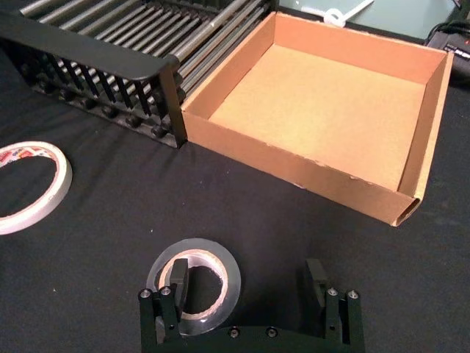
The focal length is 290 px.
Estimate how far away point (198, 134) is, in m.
0.27
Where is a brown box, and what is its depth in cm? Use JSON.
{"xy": [332, 109], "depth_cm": 30.1}
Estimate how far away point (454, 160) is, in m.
0.26
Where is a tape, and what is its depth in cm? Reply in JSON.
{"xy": [22, 220], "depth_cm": 22.8}
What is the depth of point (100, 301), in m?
0.20
